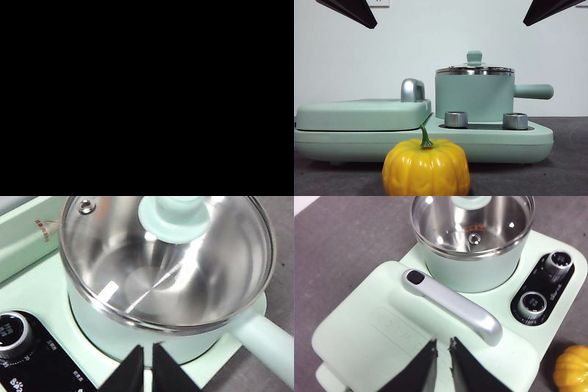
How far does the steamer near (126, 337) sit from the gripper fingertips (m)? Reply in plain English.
Close to 0.107 metres.
